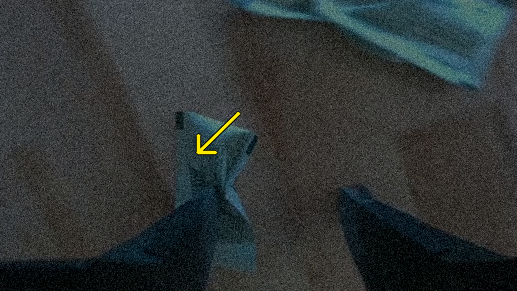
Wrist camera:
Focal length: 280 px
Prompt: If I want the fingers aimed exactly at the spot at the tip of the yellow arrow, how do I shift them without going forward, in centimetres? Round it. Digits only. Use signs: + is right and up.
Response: [-3, 2]

